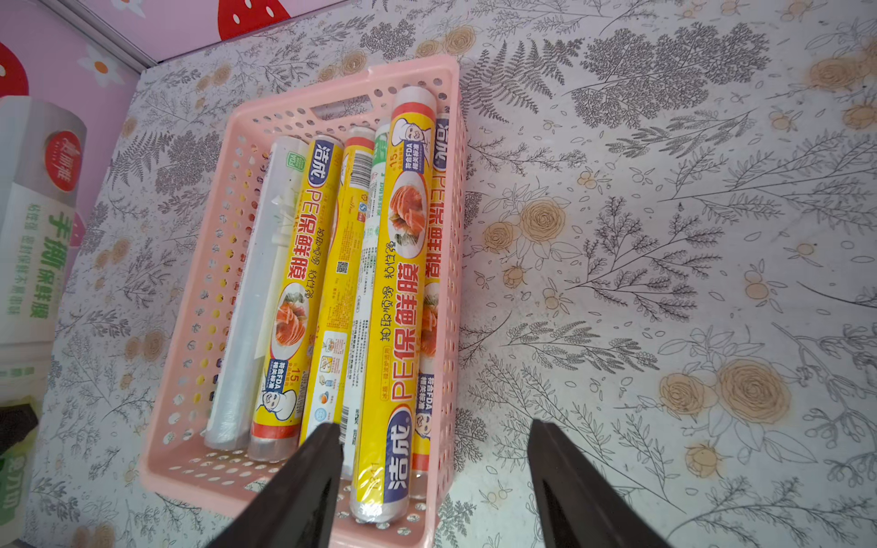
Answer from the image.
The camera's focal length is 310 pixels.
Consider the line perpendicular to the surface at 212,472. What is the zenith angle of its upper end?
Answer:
Approx. 85 deg
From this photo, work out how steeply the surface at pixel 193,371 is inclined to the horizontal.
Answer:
Approx. 72 deg
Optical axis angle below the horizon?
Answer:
Approx. 67 deg
